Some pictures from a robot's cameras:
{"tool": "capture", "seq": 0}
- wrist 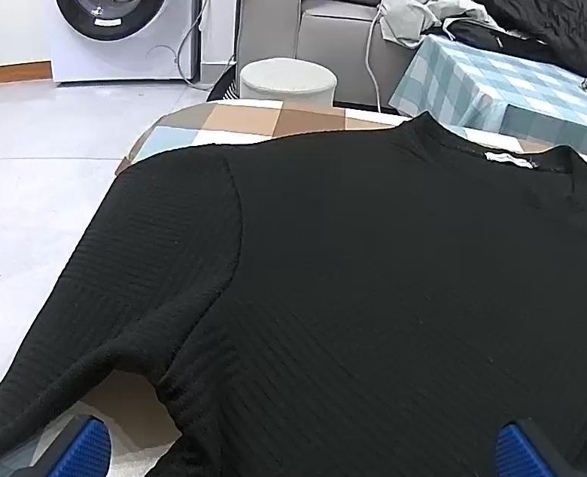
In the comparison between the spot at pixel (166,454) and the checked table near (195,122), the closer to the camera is the spot at pixel (166,454).
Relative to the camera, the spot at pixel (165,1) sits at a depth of 67 inches.
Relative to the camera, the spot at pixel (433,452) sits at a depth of 8 inches.
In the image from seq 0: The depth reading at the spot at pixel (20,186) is 50 inches.
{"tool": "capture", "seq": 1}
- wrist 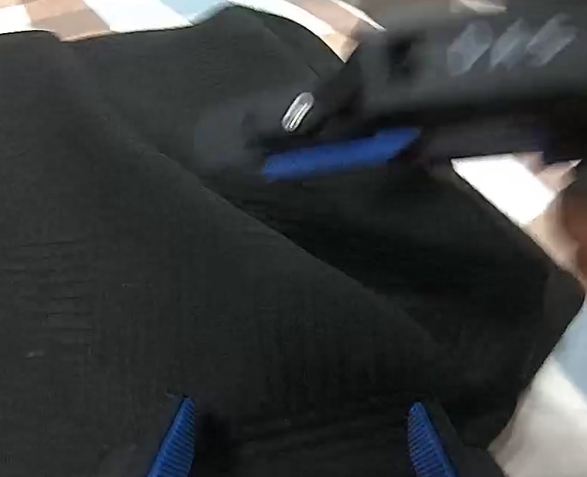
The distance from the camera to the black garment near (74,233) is 6 inches.
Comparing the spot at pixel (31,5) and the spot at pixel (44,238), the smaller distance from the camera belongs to the spot at pixel (44,238).
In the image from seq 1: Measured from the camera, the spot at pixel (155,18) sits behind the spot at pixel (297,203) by 9 inches.
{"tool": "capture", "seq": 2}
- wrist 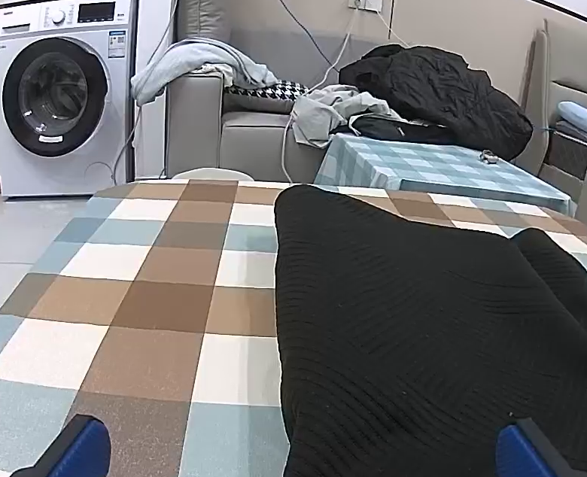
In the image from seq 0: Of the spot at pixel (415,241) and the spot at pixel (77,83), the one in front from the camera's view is the spot at pixel (415,241).
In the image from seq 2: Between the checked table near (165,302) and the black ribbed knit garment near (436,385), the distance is 8 inches.
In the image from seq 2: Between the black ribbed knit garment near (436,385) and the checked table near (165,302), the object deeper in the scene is the checked table.
